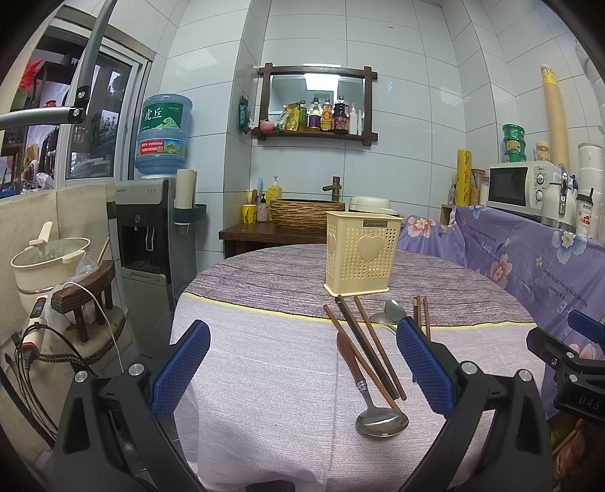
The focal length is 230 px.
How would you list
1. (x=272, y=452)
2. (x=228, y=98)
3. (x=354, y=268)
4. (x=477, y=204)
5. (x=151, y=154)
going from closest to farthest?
(x=272, y=452)
(x=354, y=268)
(x=151, y=154)
(x=228, y=98)
(x=477, y=204)

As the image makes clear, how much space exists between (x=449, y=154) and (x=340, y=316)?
1.509 meters

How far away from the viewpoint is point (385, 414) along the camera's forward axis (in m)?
0.159

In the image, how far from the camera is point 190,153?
100.3cm

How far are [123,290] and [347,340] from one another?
115.8 cm

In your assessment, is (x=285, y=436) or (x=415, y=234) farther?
(x=415, y=234)

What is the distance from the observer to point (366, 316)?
14.32 inches

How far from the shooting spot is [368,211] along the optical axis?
93.3 centimetres

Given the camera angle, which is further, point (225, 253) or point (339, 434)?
point (225, 253)

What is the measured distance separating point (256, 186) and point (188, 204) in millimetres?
621

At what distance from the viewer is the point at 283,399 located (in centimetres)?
19.7

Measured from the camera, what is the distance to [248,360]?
0.825 feet

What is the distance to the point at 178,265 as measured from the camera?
96.4cm

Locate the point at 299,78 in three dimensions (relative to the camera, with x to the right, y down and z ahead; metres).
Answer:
(-0.022, -1.162, 1.214)

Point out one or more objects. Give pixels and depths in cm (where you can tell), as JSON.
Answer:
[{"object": "round table", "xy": [265, 379], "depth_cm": 22.3}, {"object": "basin", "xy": [306, 214], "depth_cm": 101.5}, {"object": "cream perforated utensil holder", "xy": [361, 253], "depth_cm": 41.8}, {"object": "water dispenser", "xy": [146, 235]}, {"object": "wooden-handled metal spoon", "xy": [369, 394], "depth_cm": 20.3}, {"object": "pot", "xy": [47, 261]}]

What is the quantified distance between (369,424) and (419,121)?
1.642m

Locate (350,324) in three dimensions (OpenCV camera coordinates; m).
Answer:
(0.072, 0.106, 0.334)

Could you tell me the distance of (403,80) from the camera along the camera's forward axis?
3.742 feet
